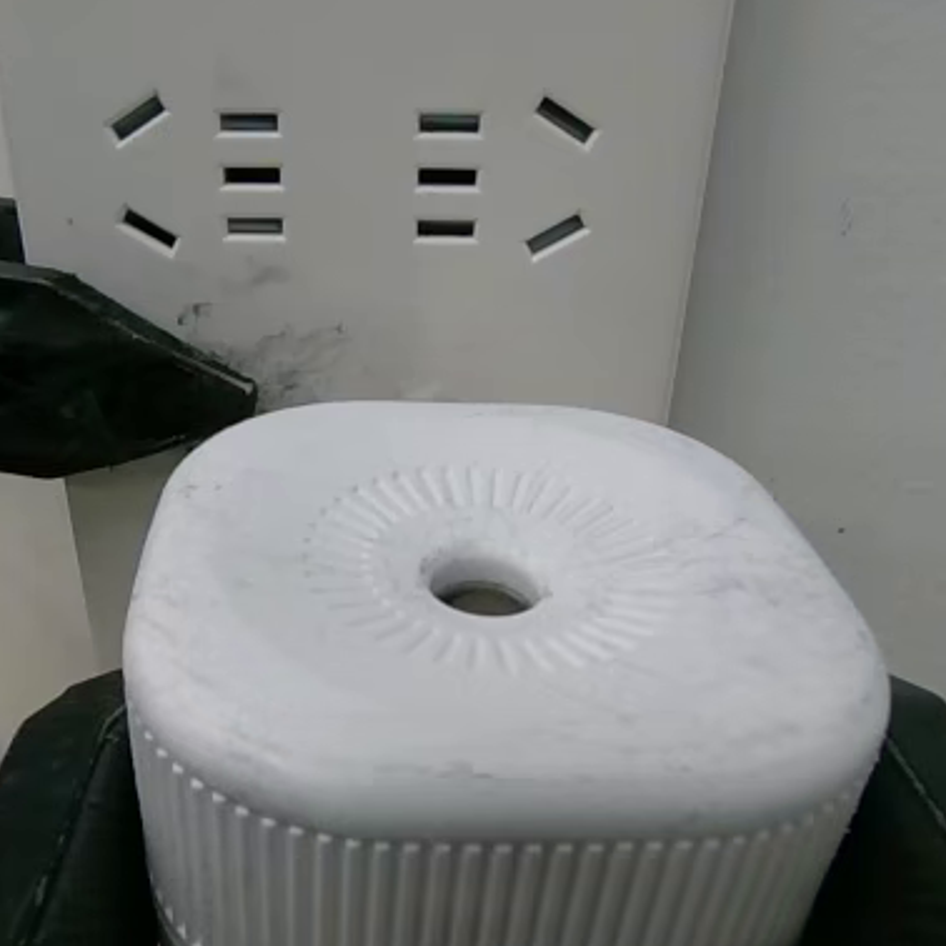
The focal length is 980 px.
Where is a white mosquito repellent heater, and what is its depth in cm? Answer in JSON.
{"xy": [509, 704], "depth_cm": 6.4}
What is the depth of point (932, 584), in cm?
15.9
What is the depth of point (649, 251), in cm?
13.3
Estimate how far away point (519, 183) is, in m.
0.125
